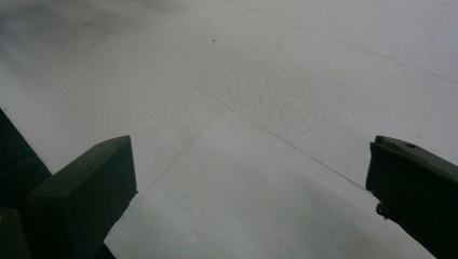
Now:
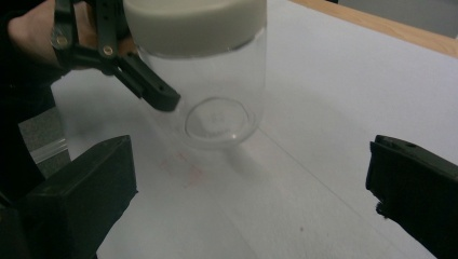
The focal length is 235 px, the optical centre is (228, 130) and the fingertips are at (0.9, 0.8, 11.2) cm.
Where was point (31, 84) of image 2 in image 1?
out of view
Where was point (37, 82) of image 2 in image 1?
out of view
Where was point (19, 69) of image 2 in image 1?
out of view
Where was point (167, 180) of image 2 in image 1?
[76, 46]
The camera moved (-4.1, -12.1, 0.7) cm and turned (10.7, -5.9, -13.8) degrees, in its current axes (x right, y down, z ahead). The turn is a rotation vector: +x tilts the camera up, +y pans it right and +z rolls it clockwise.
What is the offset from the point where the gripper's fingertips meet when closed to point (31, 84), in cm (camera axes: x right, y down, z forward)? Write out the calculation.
In image 1: out of view, so can't triangulate
Estimated depth ≈ 24.3 cm
Right of the camera = (x - centre x) * depth / focal length = (31 - 228) * 24.3 / 235 = -20.4 cm
Down from the camera = (y - centre y) * depth / focal length = (84 - 130) * 24.3 / 235 = -4.8 cm
From the fingertips = (right, down, depth) - fingertips = (-20.4, -4.8, 24.3) - (0.9, 0.8, 11.2) = (-21.3, -5.6, 13.1) cm
Is that point where the fingertips would close? no
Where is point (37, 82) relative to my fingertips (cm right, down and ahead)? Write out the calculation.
In image 1: out of view, so can't triangulate
Estimated depth ≈ 24.3 cm
Right of the camera ≈ -19.9 cm
Down from the camera ≈ -5.0 cm
From the fingertips = (right, down, depth) - fingertips = (-19.9, -5.0, 24.3) - (0.9, 0.8, 11.2) = (-20.8, -5.8, 13.1) cm
Is that point where the fingertips would close? no
